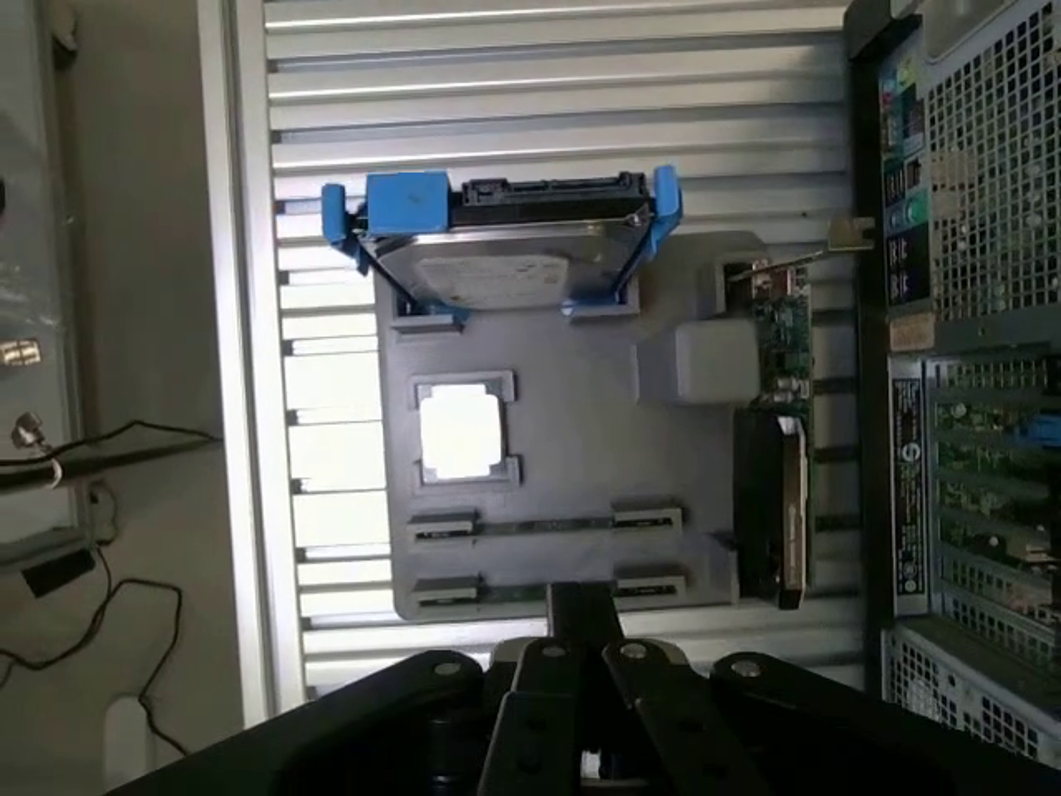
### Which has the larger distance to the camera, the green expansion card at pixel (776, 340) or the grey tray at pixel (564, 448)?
the grey tray

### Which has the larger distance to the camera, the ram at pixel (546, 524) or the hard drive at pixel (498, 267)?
the ram

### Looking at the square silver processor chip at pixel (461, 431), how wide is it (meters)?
0.043 m

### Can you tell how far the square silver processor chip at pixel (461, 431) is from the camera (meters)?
0.351 m

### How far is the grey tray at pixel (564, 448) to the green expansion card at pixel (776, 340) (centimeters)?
12.5 cm

